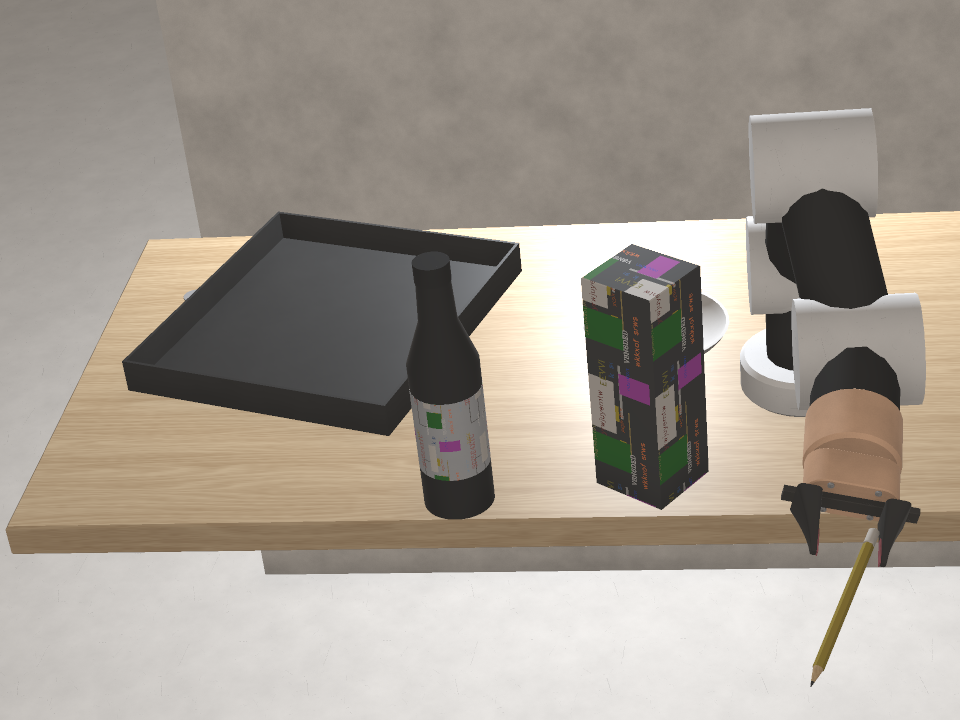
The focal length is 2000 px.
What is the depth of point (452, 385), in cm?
160.2
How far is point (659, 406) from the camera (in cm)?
160.5
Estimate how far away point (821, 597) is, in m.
2.523
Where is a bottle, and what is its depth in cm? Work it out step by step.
Pixel: (447, 399)
Endpoints: (409, 389), (481, 381)
Span in pixels = √((481 − 409)² + (389 − 381)²) = 72 px
Real span ≈ 5.8 cm
Depth = focal length × real span ÷ span in pixels = 2000 × 5.8 ÷ 72 = 161.1 cm
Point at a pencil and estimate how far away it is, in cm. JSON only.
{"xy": [844, 604], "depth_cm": 136.2}
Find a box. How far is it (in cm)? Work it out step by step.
Pixel: (646, 374)
Endpoints: (639, 246), (650, 505)
Span in pixels = √((650 − 639)² + (505 − 246)²) = 259 px
Real span ≈ 21.7 cm
Depth = focal length × real span ÷ span in pixels = 2000 × 21.7 ÷ 259 = 167.6 cm
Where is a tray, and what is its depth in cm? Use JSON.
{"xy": [315, 321], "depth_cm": 196.5}
